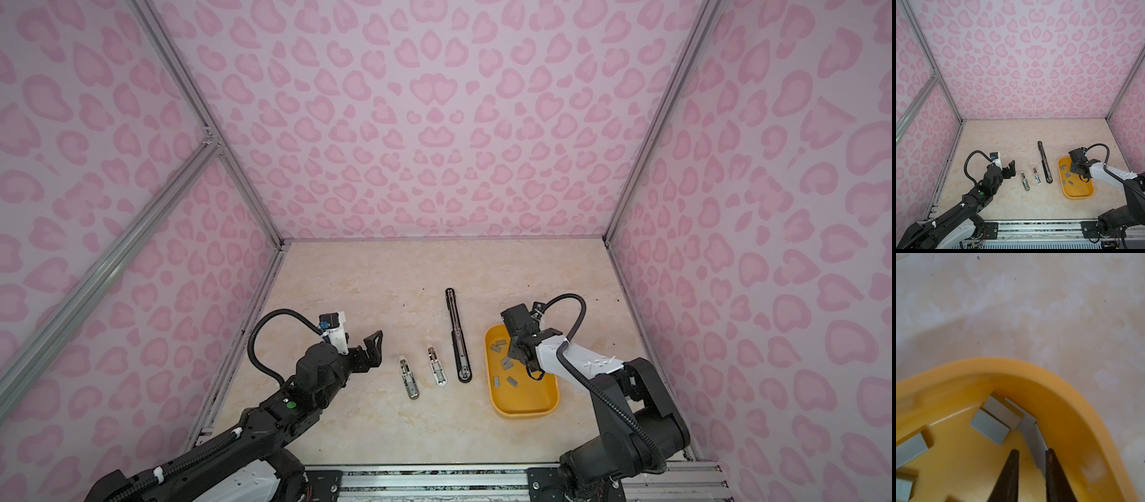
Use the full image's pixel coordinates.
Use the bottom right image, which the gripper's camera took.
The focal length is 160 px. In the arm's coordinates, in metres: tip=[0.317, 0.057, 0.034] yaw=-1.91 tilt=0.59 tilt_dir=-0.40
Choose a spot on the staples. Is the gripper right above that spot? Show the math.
Staples: pixel (989, 430)
Going straight down, the gripper lands at: (1028, 445)
Offset right in the picture ≈ -0.027 m
Offset up in the picture ≈ 0.012 m
Picture right, in the arm's axes = (cos(yaw), sin(yaw)) = (cos(-1.91), sin(-1.91)) = (-0.333, -0.943)
Picture up, in the arm's axes = (-sin(yaw), cos(yaw)) = (0.943, -0.333)
Move = offset right × picture right + offset up × picture up = -0.027 × (-0.333, -0.943) + 0.012 × (0.943, -0.333) = (0.020, 0.021) m
New position = tip + move = (0.317, 0.057) + (0.020, 0.021) = (0.337, 0.078) m
Length of the move = √(0.020² + 0.021²) = 0.029 m
Lined up (within 0.02 m)? 0.029 ≥ 0.02, so no
